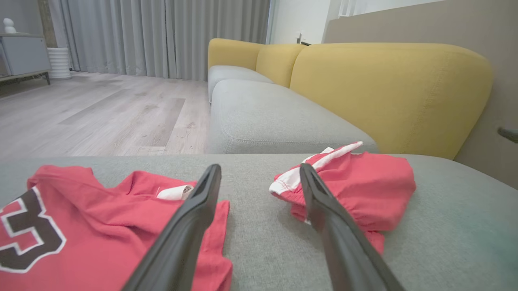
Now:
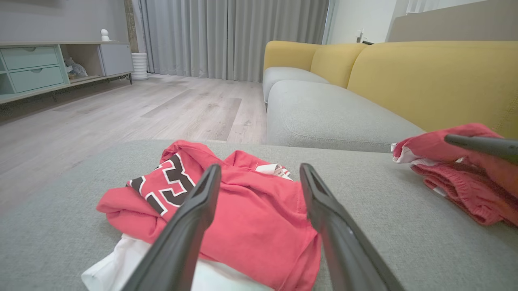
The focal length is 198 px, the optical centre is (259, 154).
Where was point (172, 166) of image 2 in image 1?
[21, 208]
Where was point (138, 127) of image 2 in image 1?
[54, 137]
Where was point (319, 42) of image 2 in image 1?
[263, 41]
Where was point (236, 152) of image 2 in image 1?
[135, 173]
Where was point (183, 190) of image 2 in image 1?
[38, 243]
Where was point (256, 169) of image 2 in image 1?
[158, 195]
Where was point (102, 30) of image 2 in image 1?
[5, 20]
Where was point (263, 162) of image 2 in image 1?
[172, 183]
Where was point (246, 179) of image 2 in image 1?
[133, 215]
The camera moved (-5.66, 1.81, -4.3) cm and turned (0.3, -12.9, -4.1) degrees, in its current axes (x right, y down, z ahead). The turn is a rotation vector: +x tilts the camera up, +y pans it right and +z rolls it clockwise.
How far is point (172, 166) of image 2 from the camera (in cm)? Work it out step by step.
Same point in image 1: (21, 208)
Lens distortion: too large to triangulate
Depth by eye ~ 23.2 cm
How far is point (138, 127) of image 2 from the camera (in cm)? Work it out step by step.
Same point in image 1: (54, 137)
Lens distortion: too large to triangulate
Depth by eye ~ 134.2 cm
